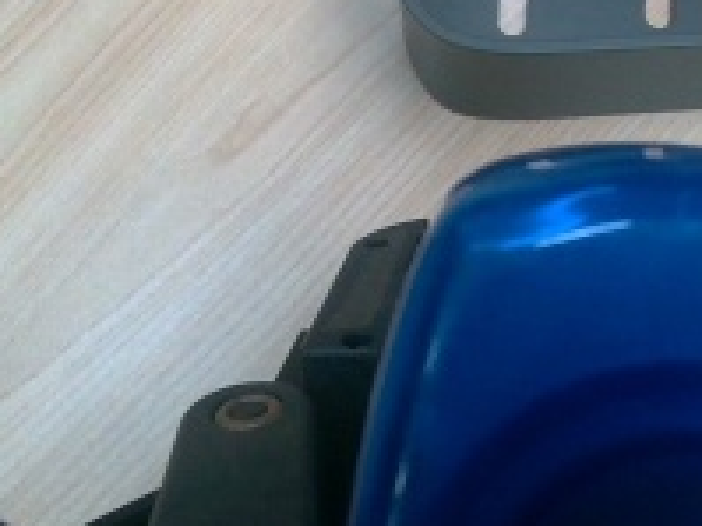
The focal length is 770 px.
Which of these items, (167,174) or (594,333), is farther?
(167,174)

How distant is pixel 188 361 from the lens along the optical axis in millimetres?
207

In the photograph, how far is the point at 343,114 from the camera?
8.31 inches

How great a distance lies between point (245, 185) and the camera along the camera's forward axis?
212 mm

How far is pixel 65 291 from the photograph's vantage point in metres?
0.216

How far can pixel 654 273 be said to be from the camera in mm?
64

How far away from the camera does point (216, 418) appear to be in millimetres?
80

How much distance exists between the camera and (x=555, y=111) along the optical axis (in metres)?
0.192

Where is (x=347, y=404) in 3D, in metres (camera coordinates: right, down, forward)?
(0.000, 0.015, 0.085)

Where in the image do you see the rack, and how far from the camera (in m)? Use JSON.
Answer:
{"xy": [664, 68], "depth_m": 0.168}

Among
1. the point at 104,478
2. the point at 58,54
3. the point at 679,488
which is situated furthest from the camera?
the point at 58,54

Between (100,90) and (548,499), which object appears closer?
(548,499)

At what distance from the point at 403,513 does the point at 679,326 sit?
0.094 feet

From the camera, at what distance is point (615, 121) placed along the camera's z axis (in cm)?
19.7

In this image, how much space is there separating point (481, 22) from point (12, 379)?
0.507 ft

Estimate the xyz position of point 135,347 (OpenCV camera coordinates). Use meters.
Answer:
(-0.054, 0.022, 0.210)

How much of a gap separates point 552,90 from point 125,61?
4.68 inches
